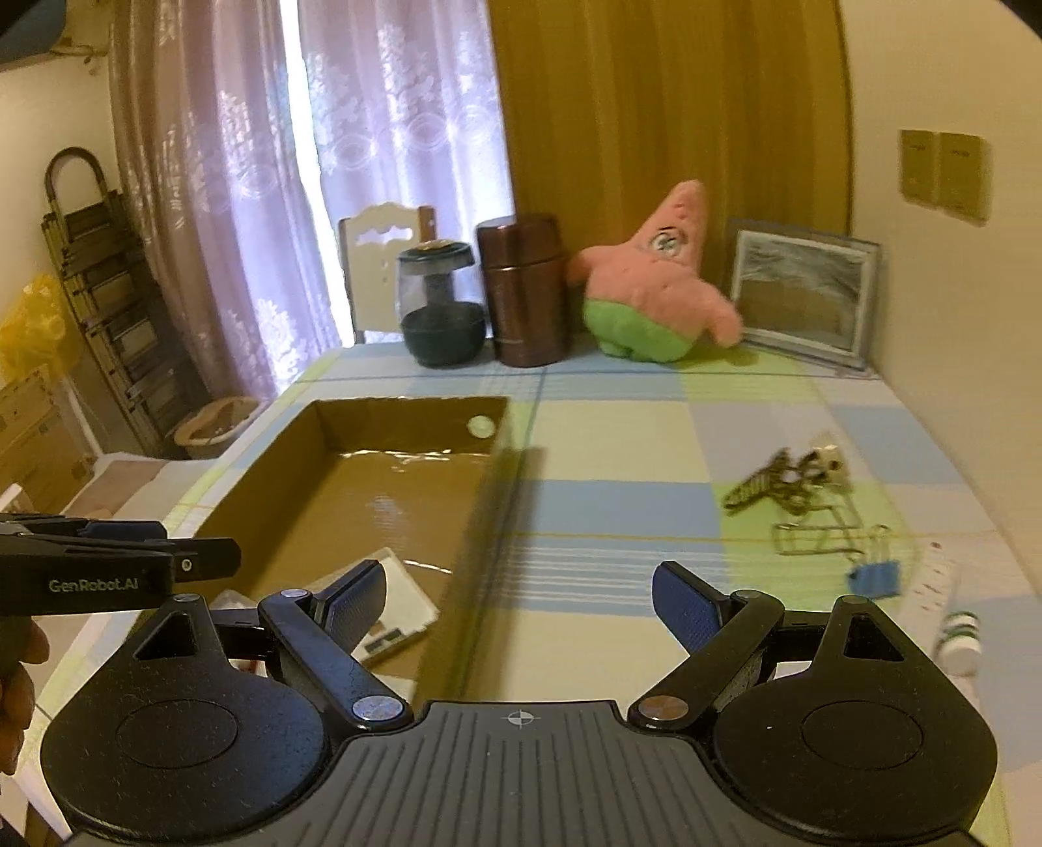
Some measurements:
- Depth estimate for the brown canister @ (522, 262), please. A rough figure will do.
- Estimated at 57 cm.
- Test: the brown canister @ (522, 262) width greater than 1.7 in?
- Yes
